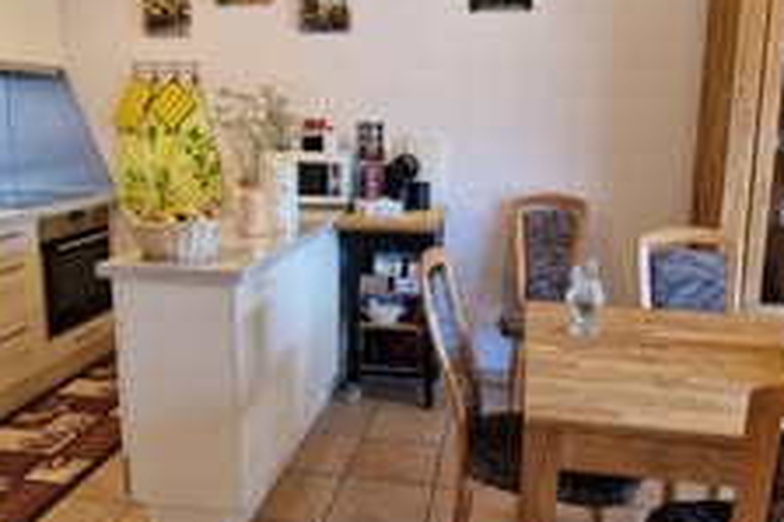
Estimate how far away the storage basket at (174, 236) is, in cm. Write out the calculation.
Edge pixels: (131, 236), (220, 236)
Physical span ≈ 25.9 cm
Span in pixels = 220 - 131 = 89 px
Focal length ≈ 720 px
Distance from the camera = focal length * physical span / span in pixels = 720 * 25.9 / 89 = 209.5 cm
